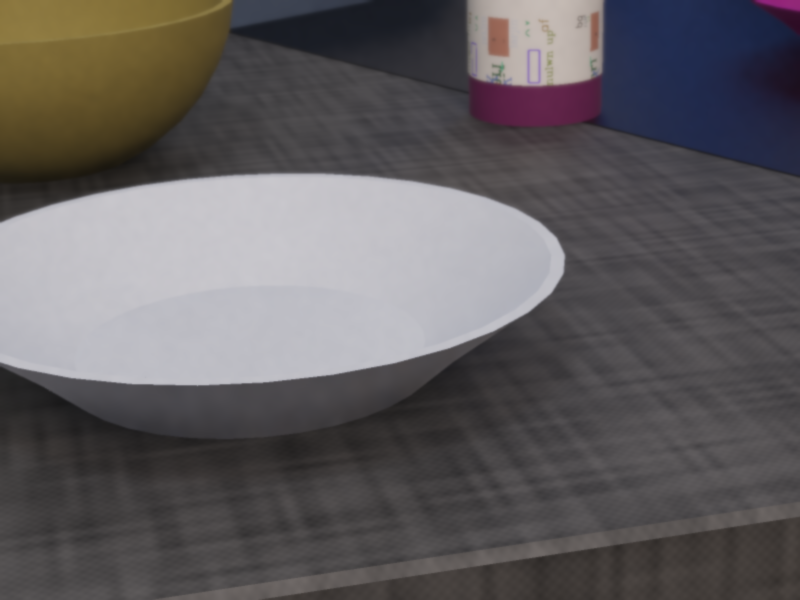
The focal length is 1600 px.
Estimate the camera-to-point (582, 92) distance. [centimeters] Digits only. 57.6
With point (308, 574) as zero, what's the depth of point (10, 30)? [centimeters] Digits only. 31.5
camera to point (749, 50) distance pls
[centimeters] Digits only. 69.1
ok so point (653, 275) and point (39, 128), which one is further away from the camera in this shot point (39, 128)
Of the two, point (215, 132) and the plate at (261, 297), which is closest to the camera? plate at (261, 297)
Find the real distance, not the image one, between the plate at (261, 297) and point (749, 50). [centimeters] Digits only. 35.8
